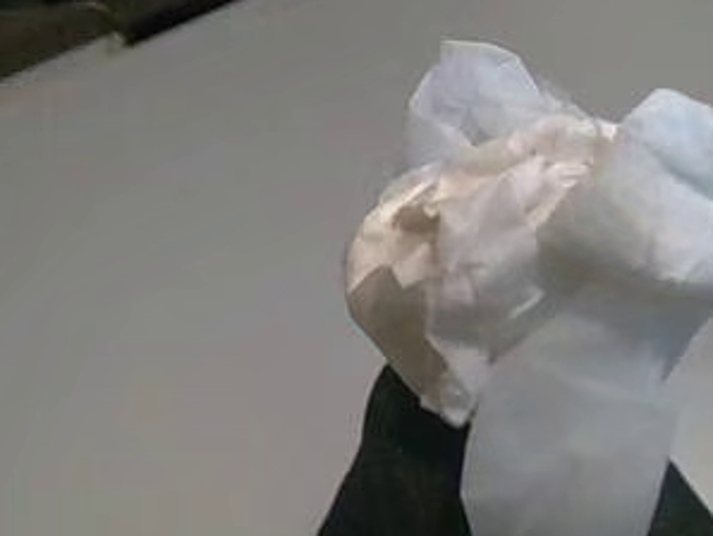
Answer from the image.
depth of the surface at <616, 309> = 6.5 centimeters.
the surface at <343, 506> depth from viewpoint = 7.3 centimeters.
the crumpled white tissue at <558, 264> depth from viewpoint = 6.7 centimeters.
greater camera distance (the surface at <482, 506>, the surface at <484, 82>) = The surface at <484, 82>.
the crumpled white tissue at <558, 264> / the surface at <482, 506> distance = 1.7 centimeters.
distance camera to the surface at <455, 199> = 7.5 centimeters.
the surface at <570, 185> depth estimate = 6.9 centimeters.
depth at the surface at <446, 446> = 7.1 centimeters.
